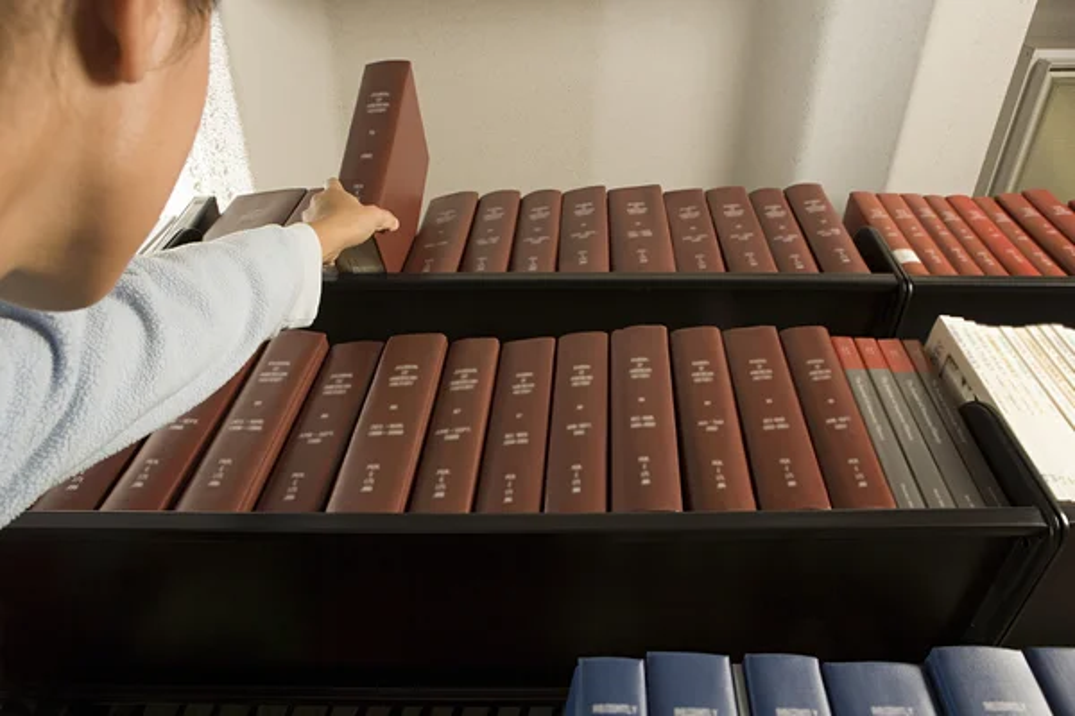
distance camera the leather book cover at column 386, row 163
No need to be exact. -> 1.3 metres
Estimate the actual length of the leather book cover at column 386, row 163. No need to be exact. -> 0.3 metres
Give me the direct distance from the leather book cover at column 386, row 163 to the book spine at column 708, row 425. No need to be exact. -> 0.5 metres
